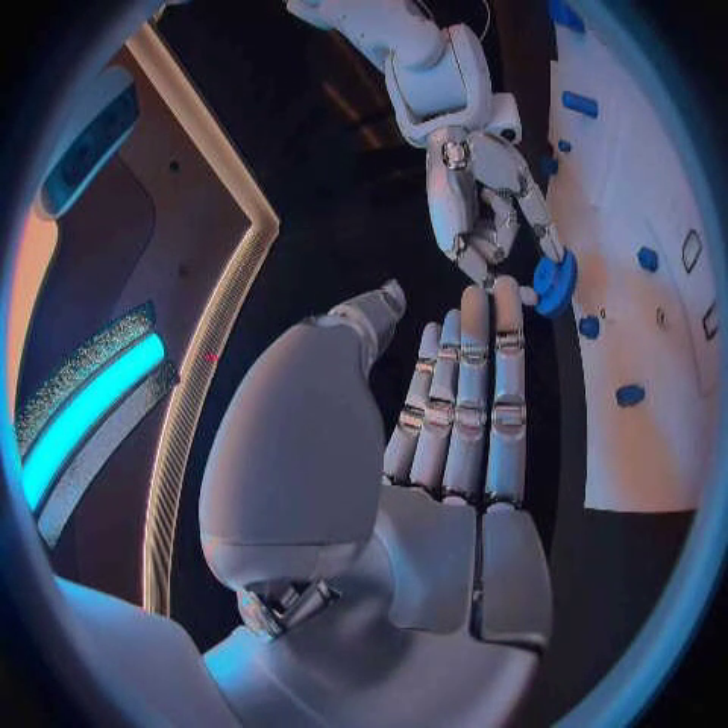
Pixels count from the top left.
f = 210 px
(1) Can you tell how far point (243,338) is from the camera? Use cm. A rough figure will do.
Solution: 122 cm
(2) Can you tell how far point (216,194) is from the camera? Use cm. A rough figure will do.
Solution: 117 cm
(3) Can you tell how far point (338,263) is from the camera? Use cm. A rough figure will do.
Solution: 102 cm
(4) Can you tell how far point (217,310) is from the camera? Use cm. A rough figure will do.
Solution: 126 cm
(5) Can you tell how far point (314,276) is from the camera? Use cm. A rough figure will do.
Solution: 107 cm
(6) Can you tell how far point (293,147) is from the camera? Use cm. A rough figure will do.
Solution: 116 cm
